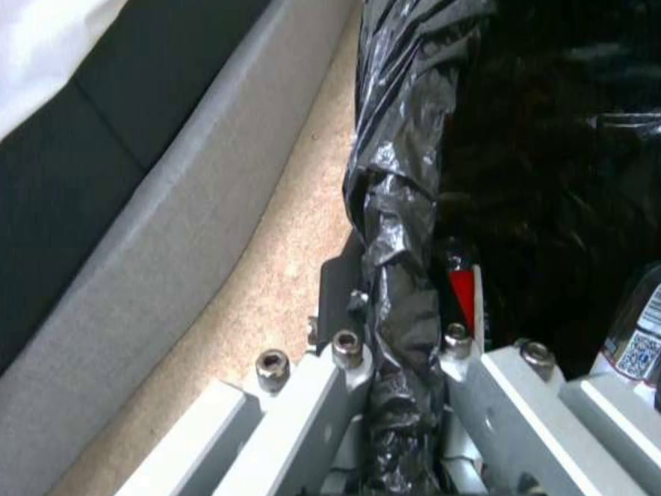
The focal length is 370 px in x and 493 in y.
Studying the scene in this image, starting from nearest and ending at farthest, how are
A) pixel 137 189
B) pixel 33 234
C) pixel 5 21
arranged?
pixel 5 21, pixel 33 234, pixel 137 189

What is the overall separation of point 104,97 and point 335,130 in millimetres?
395

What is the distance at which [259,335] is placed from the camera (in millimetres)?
556

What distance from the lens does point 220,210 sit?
0.565 meters

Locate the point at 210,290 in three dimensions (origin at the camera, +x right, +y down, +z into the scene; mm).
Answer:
(-197, 52, 598)

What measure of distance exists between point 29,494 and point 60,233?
330 mm

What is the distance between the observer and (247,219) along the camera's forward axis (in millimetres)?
615

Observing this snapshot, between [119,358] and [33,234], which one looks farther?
[119,358]

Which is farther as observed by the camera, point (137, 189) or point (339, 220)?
point (339, 220)

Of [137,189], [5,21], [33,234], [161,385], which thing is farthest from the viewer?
[161,385]

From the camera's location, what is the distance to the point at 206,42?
1.682ft

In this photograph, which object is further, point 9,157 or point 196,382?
point 196,382

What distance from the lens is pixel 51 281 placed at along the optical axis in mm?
426

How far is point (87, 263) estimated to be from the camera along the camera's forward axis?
1.501 feet

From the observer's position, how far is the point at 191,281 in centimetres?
56.4

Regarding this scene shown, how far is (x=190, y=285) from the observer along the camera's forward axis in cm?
56.5

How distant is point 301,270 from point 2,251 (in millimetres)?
361

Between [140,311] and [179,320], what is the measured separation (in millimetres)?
67

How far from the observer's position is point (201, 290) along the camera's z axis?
583 millimetres

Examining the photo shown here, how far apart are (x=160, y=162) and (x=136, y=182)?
0.120 ft

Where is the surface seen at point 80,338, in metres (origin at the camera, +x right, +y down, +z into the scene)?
(-0.331, 0.089, 0.477)

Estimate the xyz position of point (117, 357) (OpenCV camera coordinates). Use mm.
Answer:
(-313, 120, 531)

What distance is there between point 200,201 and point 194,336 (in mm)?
171
